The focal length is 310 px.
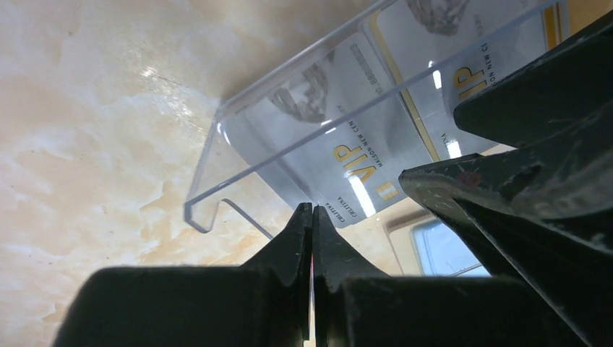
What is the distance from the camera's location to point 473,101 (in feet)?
0.394

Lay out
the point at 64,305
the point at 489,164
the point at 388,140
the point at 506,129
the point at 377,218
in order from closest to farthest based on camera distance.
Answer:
the point at 489,164 → the point at 506,129 → the point at 388,140 → the point at 377,218 → the point at 64,305

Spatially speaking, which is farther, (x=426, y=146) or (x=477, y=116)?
(x=426, y=146)

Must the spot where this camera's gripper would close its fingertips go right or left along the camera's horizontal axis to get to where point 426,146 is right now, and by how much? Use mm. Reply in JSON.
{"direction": "right", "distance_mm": 54}

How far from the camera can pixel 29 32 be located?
0.371 feet

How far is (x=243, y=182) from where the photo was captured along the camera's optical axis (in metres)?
0.166

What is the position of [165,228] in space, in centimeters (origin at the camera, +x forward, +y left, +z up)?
(18.3, 8.6, -3.3)

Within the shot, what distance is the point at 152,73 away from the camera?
126mm

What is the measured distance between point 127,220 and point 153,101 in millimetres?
81

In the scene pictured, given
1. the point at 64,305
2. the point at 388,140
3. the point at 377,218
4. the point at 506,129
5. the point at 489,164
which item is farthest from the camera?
the point at 64,305

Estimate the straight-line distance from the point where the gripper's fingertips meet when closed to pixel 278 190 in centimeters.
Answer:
2.1

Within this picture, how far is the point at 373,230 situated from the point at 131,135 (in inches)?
5.79

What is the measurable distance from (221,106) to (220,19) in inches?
1.42

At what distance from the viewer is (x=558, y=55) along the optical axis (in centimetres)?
8.6

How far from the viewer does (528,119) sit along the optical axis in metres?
0.107

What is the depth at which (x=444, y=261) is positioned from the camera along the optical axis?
218 mm

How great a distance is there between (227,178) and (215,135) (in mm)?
23

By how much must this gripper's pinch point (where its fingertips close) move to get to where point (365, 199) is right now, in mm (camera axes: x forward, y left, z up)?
(12, -28, 6)

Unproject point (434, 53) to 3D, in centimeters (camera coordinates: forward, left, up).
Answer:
(12.0, -4.7, 4.6)

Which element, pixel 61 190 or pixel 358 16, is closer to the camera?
pixel 358 16

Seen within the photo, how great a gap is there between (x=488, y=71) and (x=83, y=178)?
0.194 metres

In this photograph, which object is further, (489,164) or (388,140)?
(388,140)

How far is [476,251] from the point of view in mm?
112

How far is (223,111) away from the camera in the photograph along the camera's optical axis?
13.7 cm

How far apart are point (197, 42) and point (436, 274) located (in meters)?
0.218

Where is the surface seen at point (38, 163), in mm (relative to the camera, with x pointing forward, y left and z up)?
(147, 130, 5)

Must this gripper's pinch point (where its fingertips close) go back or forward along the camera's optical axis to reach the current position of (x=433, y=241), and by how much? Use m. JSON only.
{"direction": "forward", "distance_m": 0.054}
